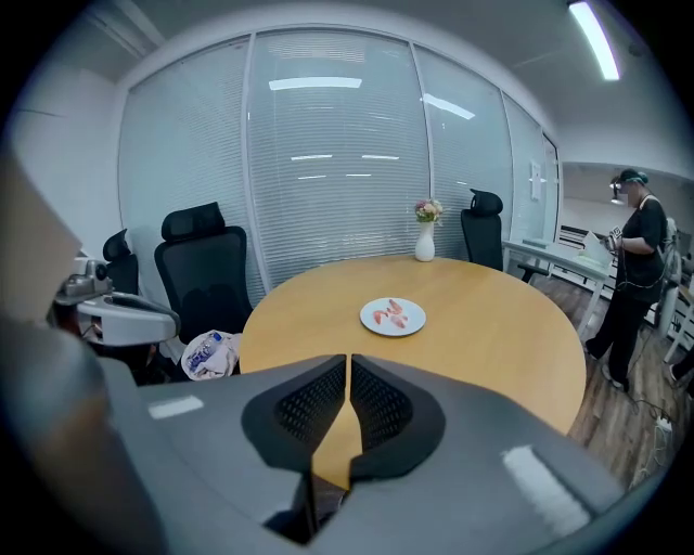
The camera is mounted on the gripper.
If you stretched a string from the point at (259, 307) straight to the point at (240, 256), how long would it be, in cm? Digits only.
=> 44.4
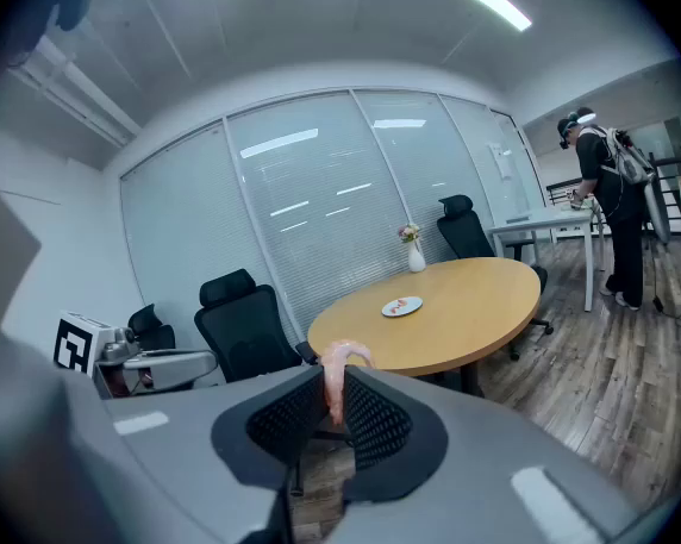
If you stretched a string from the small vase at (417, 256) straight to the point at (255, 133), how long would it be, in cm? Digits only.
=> 150.4
